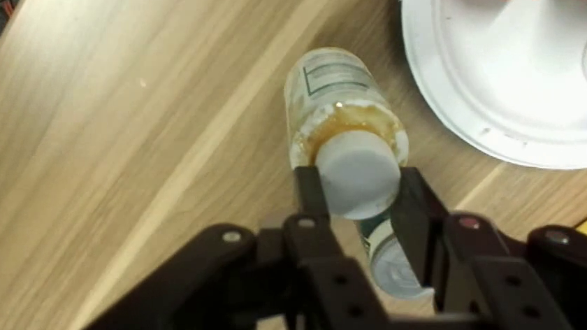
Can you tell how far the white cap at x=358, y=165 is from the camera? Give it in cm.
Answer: 16.3 centimetres
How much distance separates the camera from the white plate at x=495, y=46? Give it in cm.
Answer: 28.6 centimetres
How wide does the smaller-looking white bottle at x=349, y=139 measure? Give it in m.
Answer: 0.040 metres
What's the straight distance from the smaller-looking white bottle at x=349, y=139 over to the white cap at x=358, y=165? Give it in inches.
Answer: 0.4 inches
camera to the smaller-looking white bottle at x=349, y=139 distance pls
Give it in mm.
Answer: 166 millimetres
